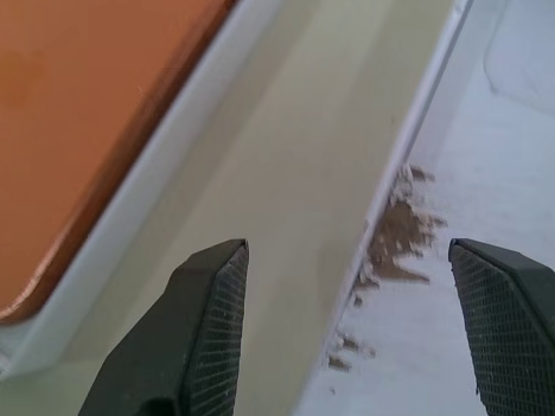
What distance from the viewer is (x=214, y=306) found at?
0.243 feet

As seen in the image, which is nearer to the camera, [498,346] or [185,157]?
[498,346]

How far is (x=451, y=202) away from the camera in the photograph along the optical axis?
13.8cm

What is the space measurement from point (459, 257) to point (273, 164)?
67 mm

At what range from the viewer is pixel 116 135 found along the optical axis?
0.127 metres

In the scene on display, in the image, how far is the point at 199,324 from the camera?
6.9 cm

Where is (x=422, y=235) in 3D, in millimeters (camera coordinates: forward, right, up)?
(137, 43, -8)

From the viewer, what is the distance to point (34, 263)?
0.119 m

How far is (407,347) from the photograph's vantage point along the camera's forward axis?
12.9 centimetres

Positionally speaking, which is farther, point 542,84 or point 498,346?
point 542,84

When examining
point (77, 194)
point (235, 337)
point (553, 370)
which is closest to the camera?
point (553, 370)

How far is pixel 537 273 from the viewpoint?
0.073m

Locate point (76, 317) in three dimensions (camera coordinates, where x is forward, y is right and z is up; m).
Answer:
(0.134, -0.056, -0.031)

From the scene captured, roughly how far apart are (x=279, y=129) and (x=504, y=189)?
7.2cm

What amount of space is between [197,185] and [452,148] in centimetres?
8.0

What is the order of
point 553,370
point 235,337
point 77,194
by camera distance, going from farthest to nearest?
point 77,194
point 235,337
point 553,370

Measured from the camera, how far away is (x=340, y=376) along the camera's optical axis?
0.130 m

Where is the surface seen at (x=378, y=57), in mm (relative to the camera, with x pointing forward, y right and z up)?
(152, 33, 49)

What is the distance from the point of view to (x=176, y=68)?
131 millimetres

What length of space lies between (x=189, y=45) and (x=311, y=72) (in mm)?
42

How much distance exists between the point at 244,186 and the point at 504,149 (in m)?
0.081

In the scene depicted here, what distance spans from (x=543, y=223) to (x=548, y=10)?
7.1cm

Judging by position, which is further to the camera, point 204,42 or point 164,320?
point 204,42
